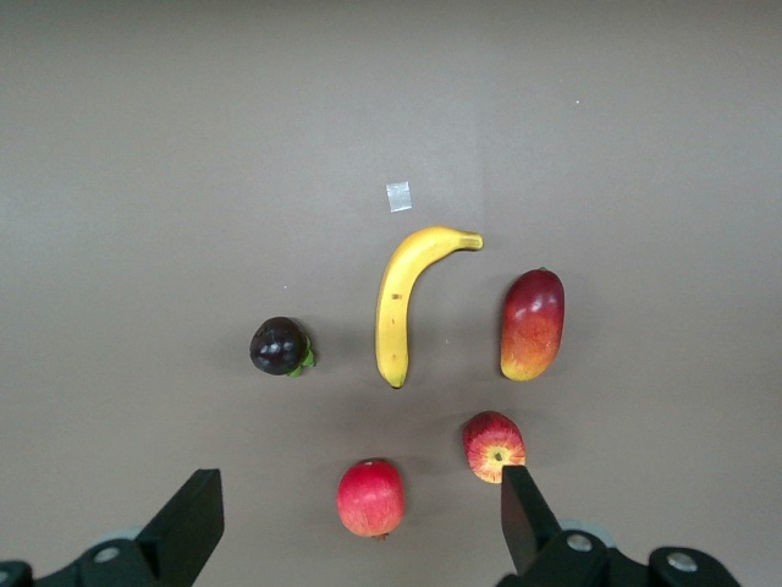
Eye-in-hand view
Input: would 60 cm of forward travel leave the gripper short of the banana at (394, 302)
(yes/no)
Output: No
Input: lateral offset of the banana at (394, 302) from the gripper fingers? (Unit: cm)
Output: 0.9 cm to the right
Input: In the end effector frame, what up/down move lines me up with the banana at (394, 302)? (Unit: cm)
Output: 2.9 cm up
